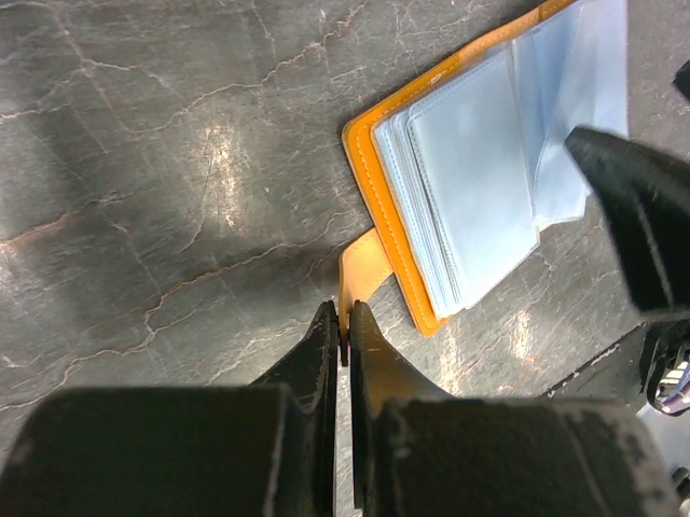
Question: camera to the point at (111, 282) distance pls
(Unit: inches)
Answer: 4.6 in

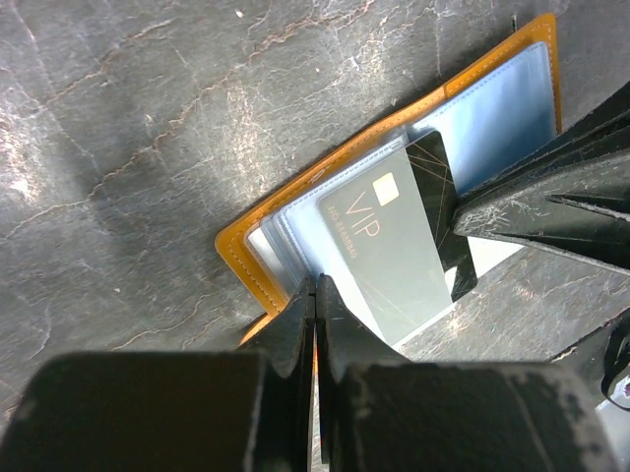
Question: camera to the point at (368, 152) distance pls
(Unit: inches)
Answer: 5.5 in

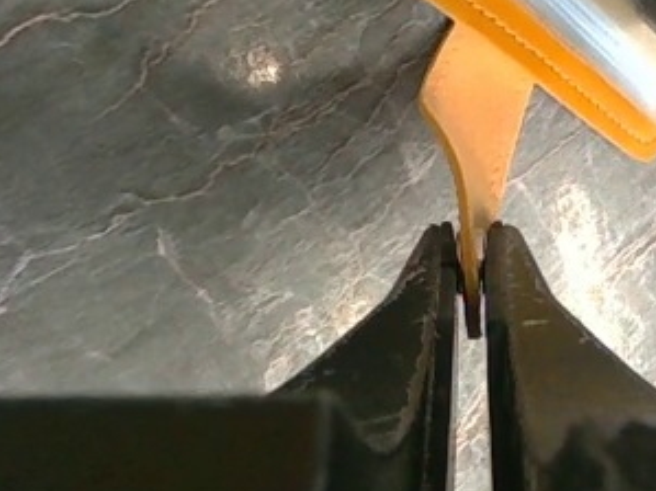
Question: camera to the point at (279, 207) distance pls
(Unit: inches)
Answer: 5.9 in

